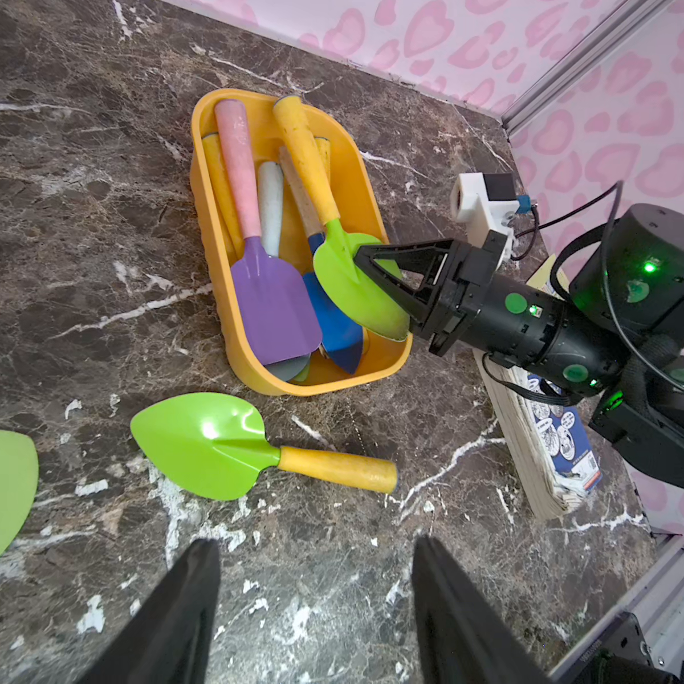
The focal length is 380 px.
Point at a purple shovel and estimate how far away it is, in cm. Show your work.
Location: (273, 300)
Edge pixels: (221, 145), (292, 358)
Span in pixels = sqrt((292 - 221)**2 + (358 - 145)**2) = 225 px
Real span ~ 17.2 cm
Depth = focal length * real span / span in pixels = 380 * 17.2 / 225 = 29.0 cm
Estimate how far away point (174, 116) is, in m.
0.36
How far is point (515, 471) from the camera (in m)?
0.45
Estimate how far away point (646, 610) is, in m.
0.50
